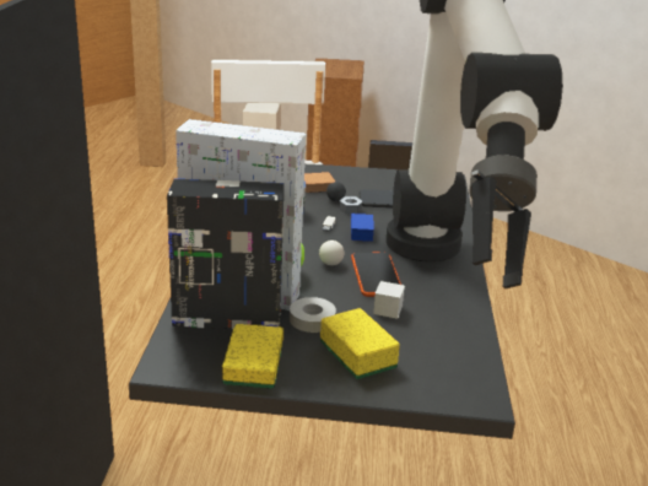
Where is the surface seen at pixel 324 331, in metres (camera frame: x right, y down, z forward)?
(0.001, 0.129, 1.180)

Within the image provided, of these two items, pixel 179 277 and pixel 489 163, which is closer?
pixel 489 163

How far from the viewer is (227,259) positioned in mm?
1162

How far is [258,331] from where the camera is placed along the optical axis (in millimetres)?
1160

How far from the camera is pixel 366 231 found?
1.493 meters

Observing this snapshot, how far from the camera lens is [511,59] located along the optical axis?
1.094 metres

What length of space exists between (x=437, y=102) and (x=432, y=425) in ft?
1.697

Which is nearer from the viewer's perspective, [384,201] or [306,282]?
[306,282]

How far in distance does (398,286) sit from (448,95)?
312 millimetres

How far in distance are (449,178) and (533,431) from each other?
137.4cm

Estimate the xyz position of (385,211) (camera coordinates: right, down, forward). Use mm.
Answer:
(123, -62, 1622)

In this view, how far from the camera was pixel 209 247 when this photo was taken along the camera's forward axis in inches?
45.40

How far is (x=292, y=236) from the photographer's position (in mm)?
1212

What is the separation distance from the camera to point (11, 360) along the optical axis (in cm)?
153.9

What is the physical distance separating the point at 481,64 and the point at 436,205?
36.6 cm

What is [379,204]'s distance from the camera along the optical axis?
1.634 metres

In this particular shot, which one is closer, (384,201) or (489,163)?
(489,163)

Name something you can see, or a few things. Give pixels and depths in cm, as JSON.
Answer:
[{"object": "block", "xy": [362, 227], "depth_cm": 149.5}, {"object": "sponge", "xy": [358, 343], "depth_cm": 113.0}, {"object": "box", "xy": [317, 182], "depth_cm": 168.8}]
